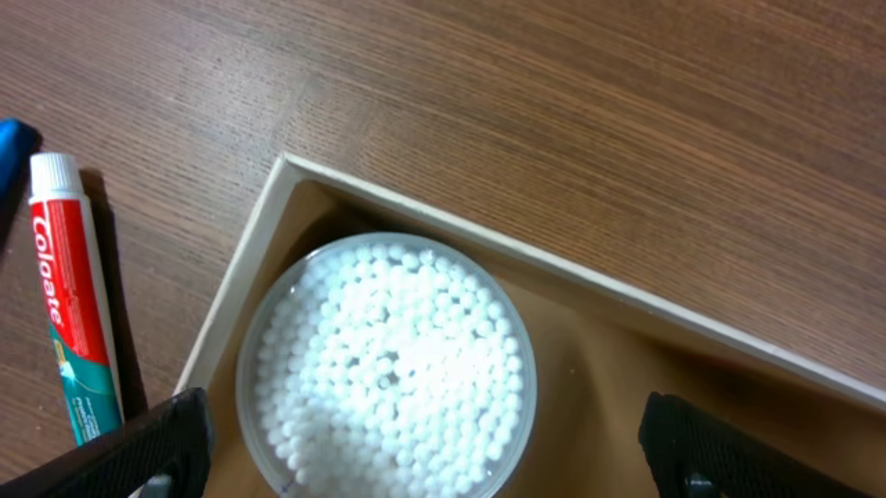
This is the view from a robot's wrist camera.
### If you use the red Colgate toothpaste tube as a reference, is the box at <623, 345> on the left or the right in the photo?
Right

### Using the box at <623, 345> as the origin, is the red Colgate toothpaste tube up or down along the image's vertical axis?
Up

